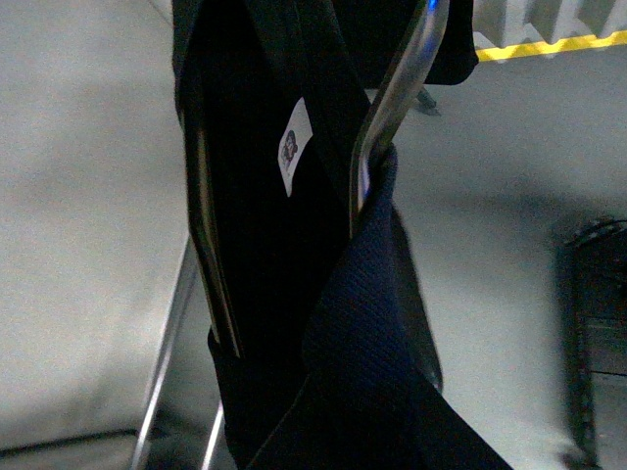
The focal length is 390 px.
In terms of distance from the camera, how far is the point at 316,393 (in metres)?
0.064

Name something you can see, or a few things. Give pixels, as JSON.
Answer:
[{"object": "white neck label", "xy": [292, 147]}, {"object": "dark box", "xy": [598, 334]}]

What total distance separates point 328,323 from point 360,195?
2.4 centimetres

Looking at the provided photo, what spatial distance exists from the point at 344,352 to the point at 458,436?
21 mm

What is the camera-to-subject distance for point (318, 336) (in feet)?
0.211

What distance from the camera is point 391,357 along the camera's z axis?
0.064m

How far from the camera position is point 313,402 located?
63 mm

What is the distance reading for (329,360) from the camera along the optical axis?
6.4 cm

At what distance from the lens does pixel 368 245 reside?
0.216 ft

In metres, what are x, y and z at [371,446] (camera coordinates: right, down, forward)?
(0.009, 0.033, 0.062)

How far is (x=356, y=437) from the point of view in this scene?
2.47 inches

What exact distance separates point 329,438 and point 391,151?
50 millimetres

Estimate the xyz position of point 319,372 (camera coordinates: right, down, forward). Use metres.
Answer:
(0.001, 0.022, 0.066)

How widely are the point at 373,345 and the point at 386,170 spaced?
31 mm

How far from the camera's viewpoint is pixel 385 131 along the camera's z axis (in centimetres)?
7.0
